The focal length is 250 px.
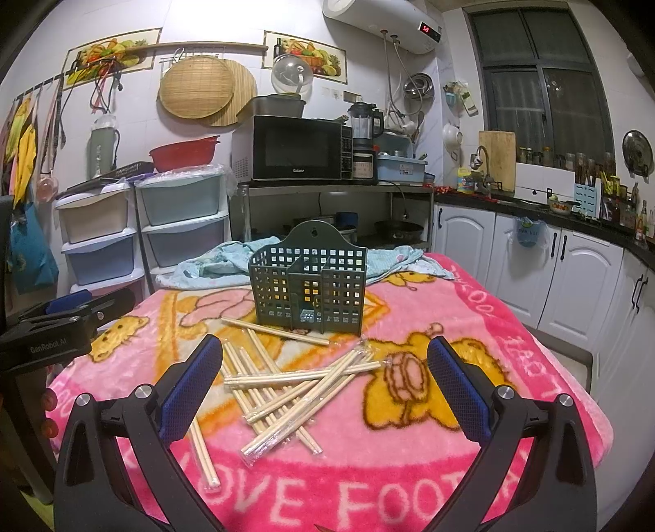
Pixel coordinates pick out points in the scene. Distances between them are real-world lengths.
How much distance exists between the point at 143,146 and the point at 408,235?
1.52m

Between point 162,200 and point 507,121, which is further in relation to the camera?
point 507,121

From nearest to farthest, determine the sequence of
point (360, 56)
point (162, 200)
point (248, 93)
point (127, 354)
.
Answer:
point (127, 354)
point (162, 200)
point (248, 93)
point (360, 56)

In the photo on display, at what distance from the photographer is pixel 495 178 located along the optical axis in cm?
148.0

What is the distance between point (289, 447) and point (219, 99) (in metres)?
1.31

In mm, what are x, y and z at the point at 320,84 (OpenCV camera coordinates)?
(-29, -1118, 1222)

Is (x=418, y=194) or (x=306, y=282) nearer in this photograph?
(x=306, y=282)

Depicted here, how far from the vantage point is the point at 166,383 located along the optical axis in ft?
0.23

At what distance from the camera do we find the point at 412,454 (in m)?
0.18

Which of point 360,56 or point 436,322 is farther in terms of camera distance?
point 360,56

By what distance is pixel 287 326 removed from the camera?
40.2 cm

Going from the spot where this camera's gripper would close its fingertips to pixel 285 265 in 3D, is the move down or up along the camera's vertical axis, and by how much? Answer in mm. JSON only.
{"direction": "up", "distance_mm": 43}

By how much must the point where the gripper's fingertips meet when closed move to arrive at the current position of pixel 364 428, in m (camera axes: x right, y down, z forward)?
(0.039, 0.125, 0.087)

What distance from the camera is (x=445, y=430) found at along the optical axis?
0.20 metres

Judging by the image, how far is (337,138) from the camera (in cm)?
97.1

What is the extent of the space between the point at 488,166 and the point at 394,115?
0.79 m

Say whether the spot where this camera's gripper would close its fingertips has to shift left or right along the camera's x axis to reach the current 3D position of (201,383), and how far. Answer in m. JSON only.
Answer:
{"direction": "left", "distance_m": 0.052}

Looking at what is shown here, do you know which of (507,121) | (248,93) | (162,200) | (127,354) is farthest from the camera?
(507,121)

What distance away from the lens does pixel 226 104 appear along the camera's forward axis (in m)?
0.95

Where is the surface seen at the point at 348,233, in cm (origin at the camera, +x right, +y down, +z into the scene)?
(10.7, -15.8, 112.8)

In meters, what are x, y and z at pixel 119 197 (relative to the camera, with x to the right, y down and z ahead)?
(-0.707, -0.246, 0.622)

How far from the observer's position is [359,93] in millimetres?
1377

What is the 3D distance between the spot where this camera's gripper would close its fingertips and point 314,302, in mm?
255

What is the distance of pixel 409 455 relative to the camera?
17.8cm

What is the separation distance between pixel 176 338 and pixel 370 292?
0.39 m

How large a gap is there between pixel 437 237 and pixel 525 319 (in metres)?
0.78

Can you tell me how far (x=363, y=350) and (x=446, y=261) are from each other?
499mm
